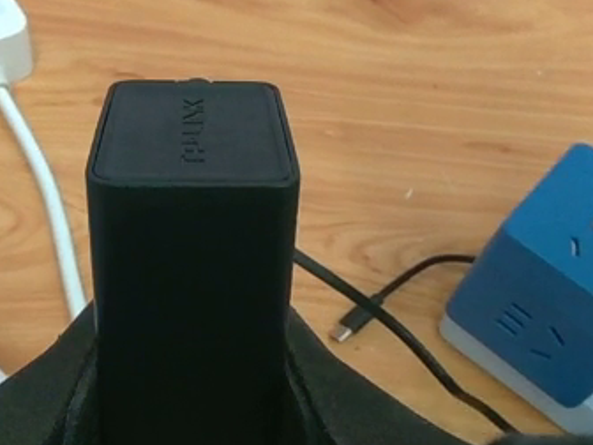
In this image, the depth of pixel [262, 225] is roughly 9 cm.
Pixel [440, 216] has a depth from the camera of 37 cm.
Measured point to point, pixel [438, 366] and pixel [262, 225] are 25 cm apart.
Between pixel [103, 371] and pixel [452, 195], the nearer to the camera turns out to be pixel [103, 371].
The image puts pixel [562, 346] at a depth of 28 cm.
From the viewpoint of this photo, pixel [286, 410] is 11 cm away.
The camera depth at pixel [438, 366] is 32 cm.
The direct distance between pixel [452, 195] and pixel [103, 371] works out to 30 cm.
